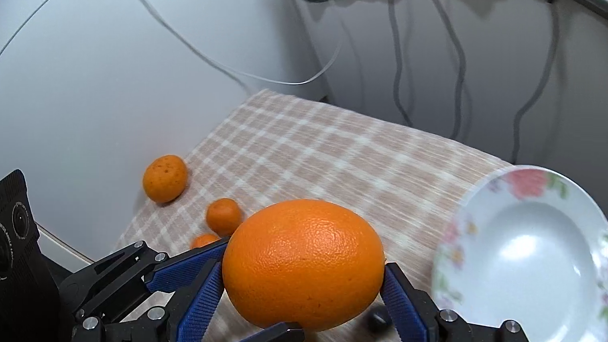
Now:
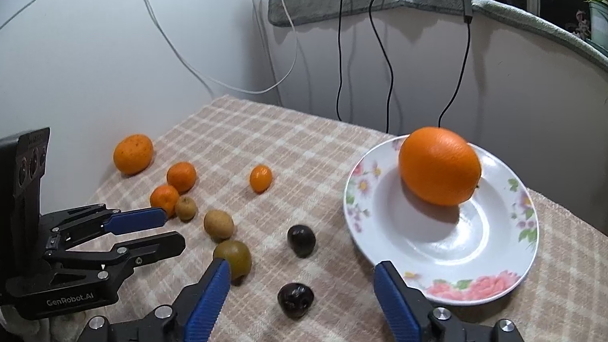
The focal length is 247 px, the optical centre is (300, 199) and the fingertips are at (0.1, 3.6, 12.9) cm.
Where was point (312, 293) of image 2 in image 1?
out of view
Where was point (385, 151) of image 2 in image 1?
[482, 196]
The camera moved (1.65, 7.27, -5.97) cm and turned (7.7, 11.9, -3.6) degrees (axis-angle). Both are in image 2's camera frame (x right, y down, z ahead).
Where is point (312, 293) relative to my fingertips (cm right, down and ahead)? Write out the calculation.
Match in image 1: out of view, so can't triangulate
Depth by eye ≈ 16.4 cm
Right of the camera ≈ 0.9 cm
Down from the camera ≈ 6.6 cm
From the fingertips = (right, down, depth) − fingertips = (0.9, 6.6, 16.4) − (0.1, 3.6, 12.9) = (0.8, 3.0, 3.5) cm
Between the fingers? no
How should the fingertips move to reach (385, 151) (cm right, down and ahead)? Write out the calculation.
Match in image 1: (482, 196)
Lens distortion: large, but it mostly cancels out here
Corrected for the turn = (482, 196) rotated by (-7.7, -11.9, 3.6) degrees = (413, 237)
Shift in y = 237 − 151 = 86 px
Pixels from centre = 237 − 199 = 38 px
Depth = (focal length × move down − pixels from centre × move ahead) ÷ shift = (247 × 7.27 − 38 × (-5.97)) ÷ 86 = (1795.69 − (-226.86)) ÷ 86 = 2022.55 ÷ 86 = 23.5 cm
Right of the camera ≈ 8.6 cm
Down from the camera ≈ -4.9 cm
From the fingertips = (right, down, depth) − fingertips = (8.6, -4.9, 23.5) − (0.1, 3.6, 12.9) = (8.5, -8.5, 10.6) cm
Between the fingers? no
